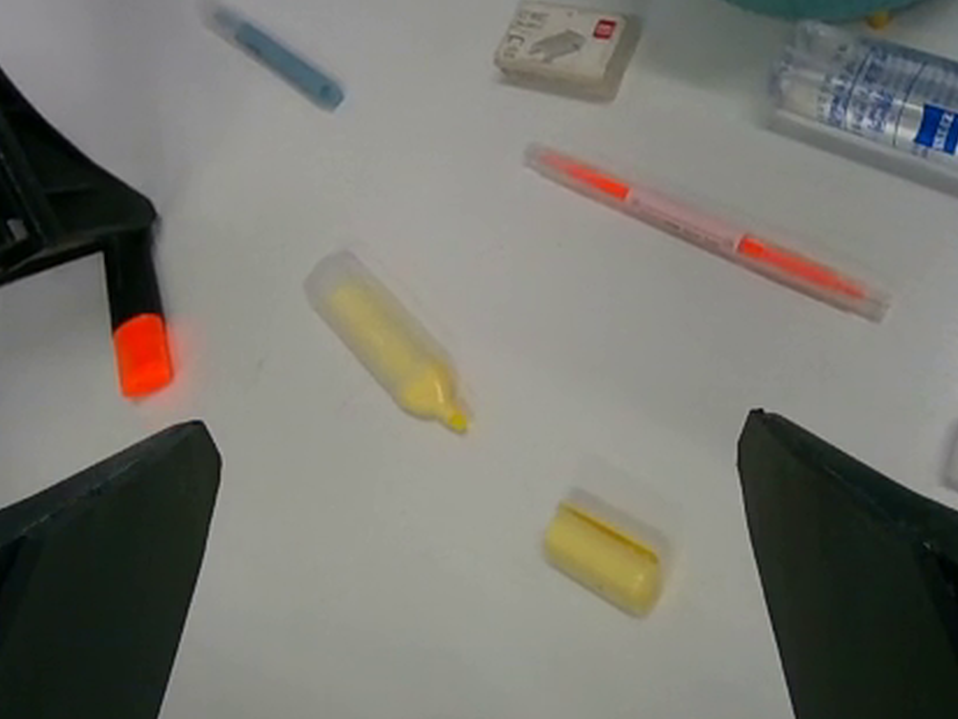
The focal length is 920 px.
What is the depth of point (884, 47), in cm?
30.3
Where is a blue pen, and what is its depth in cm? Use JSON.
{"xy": [233, 24], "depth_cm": 48.0}
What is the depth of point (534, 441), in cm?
34.3
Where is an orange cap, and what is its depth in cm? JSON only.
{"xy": [140, 342], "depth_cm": 42.7}
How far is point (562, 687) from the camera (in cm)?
31.3
